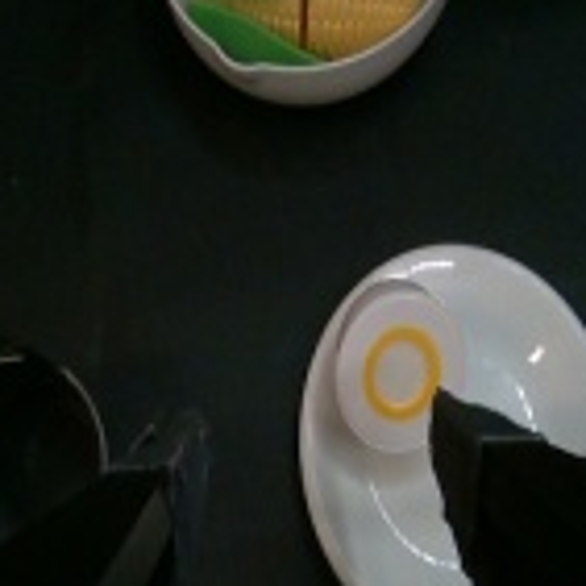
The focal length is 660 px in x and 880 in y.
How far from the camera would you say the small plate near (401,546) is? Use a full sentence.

Looking through the camera, the small plate near (401,546) is about 202 mm away.

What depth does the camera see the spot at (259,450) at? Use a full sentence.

From the lens, the spot at (259,450) is about 216 mm away.

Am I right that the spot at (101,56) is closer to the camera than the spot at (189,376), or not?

nope

